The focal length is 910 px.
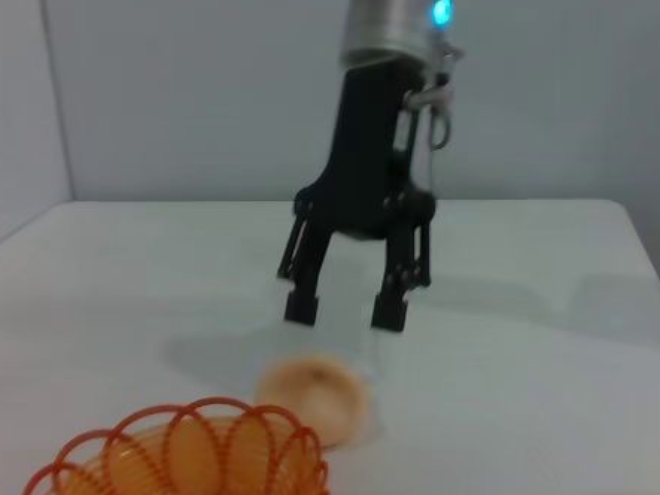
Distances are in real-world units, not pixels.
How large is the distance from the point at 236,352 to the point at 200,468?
21.5 centimetres

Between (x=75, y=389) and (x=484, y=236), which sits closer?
(x=75, y=389)

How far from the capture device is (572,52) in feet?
2.852

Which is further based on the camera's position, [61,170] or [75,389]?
[61,170]

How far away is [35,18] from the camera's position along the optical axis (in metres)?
0.909

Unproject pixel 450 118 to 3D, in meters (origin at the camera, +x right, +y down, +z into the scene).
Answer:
(0.120, -0.128, 0.909)

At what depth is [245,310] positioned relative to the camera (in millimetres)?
696

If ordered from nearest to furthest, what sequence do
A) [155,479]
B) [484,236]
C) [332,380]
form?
[155,479] → [332,380] → [484,236]

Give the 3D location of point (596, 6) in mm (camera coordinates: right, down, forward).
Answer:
(245, -222, 851)

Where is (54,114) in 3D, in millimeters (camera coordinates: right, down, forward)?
(-286, -138, 950)

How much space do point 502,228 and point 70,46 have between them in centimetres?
47.1

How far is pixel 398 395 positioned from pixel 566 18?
1.517 ft

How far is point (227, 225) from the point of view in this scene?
0.892 m

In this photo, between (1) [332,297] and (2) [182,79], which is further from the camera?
(2) [182,79]

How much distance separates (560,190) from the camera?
0.920 meters

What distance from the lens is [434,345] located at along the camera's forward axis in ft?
2.054

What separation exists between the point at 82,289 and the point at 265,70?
11.90 inches

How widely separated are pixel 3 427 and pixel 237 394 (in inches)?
5.55

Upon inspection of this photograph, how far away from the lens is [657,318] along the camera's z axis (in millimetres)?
653

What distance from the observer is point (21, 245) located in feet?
2.828

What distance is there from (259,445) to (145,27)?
60.9 centimetres

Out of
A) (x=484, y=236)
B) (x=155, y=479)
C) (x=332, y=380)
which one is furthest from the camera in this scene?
(x=484, y=236)

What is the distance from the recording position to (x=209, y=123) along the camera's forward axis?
37.10 inches
